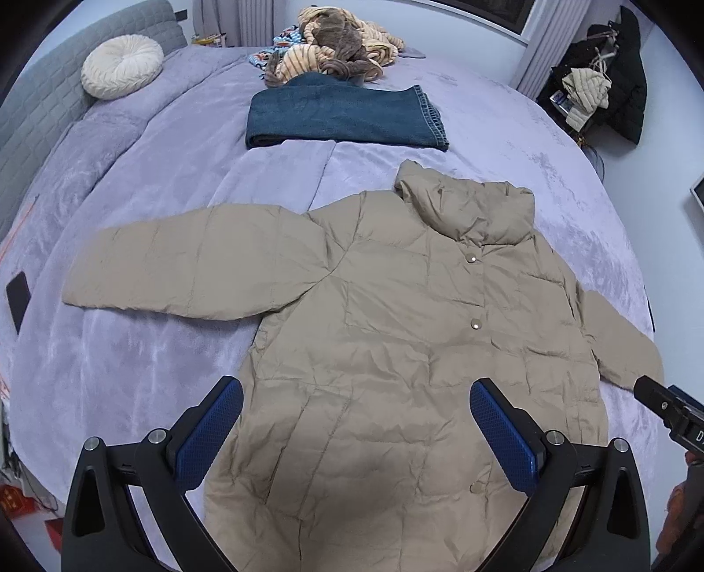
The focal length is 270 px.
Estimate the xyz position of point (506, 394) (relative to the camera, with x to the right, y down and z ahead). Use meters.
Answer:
(0.183, 0.111, 0.277)

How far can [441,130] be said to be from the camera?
514 mm

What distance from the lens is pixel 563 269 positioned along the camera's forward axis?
373 mm

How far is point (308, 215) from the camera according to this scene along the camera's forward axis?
0.379 metres

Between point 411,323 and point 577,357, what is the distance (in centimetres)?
28.6

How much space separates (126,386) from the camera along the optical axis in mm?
247

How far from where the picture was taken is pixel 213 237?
319 mm

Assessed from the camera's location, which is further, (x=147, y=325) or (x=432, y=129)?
(x=432, y=129)

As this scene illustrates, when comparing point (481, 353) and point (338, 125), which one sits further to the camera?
point (338, 125)

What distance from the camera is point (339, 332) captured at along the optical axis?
29.3 centimetres

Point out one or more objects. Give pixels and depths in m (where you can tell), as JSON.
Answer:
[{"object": "grey headboard", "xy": [31, 119]}, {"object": "round cream cushion", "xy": [121, 66]}, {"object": "jacket", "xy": [396, 335], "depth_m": 0.301}]

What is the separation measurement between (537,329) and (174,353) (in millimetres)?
483

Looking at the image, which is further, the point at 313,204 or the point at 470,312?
the point at 313,204

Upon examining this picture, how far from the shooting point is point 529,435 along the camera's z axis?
0.218 feet

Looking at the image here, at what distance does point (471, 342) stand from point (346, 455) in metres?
0.191

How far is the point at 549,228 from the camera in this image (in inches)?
17.57

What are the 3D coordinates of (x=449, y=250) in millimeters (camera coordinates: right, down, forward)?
(136, -74, 363)

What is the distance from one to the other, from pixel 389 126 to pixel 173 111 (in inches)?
21.80
